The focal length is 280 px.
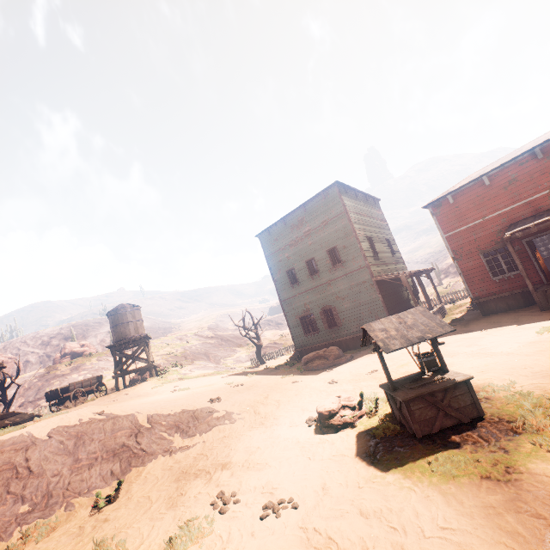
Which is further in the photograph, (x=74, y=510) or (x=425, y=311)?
(x=74, y=510)

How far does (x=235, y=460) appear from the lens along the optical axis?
24.2 ft

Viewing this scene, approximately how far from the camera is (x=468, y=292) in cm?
1561

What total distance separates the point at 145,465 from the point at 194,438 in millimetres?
1639

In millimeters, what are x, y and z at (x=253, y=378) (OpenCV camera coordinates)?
(-1327, 6272, 16656)

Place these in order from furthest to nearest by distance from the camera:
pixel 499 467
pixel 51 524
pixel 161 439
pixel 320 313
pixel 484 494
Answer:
pixel 320 313 → pixel 161 439 → pixel 51 524 → pixel 499 467 → pixel 484 494

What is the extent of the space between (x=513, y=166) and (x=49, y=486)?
22.3 meters

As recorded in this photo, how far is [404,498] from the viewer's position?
4062 millimetres

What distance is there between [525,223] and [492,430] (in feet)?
37.8

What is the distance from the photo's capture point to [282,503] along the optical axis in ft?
16.0

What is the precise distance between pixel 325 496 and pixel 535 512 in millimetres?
2811

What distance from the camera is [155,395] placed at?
15516 mm

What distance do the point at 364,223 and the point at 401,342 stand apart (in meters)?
16.1

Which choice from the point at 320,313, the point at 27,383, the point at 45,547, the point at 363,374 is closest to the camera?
the point at 45,547

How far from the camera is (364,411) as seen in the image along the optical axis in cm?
747

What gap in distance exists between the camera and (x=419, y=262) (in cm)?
7188

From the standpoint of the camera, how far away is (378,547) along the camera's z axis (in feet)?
11.1

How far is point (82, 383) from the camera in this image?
19219 millimetres

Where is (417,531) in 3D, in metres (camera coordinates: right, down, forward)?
(1.78, 3.20, 3.44)

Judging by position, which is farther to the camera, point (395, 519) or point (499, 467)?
point (499, 467)

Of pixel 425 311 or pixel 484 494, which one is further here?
pixel 425 311

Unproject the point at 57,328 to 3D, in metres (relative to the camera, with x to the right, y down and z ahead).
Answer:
(-49.91, 12.30, 63.00)

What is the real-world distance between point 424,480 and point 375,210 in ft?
72.4
